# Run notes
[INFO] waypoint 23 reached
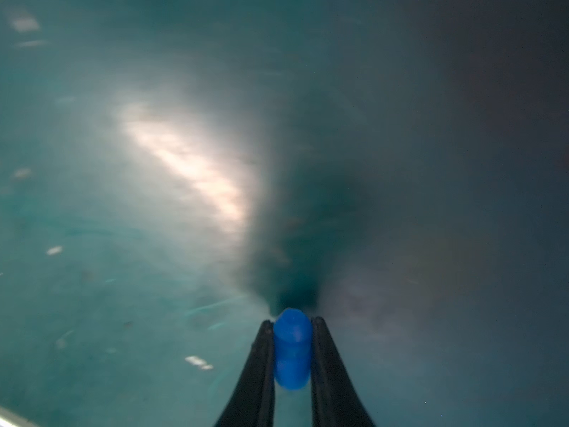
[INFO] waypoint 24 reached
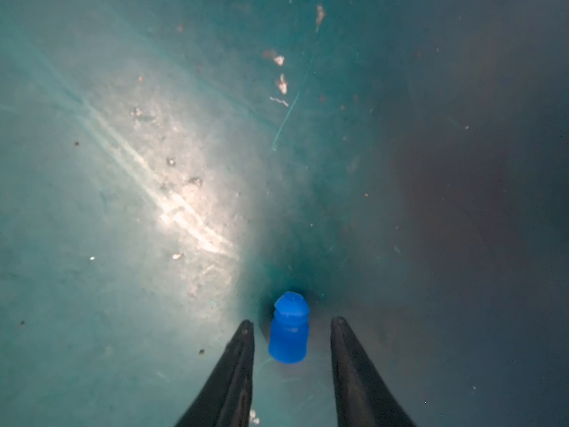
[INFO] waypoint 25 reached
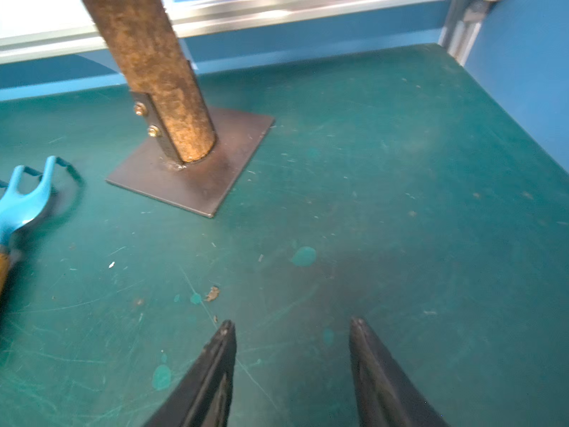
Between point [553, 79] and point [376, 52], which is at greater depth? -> Point [376, 52].
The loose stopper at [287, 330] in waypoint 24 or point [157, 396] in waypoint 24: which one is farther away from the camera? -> Point [157, 396] in waypoint 24.
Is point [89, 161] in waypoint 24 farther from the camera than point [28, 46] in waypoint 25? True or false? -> False.
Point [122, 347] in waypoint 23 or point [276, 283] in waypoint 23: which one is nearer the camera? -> Point [276, 283] in waypoint 23.
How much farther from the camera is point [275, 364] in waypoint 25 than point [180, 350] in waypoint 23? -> 3.8 cm.
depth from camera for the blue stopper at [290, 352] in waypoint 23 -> Around 8.3 cm.
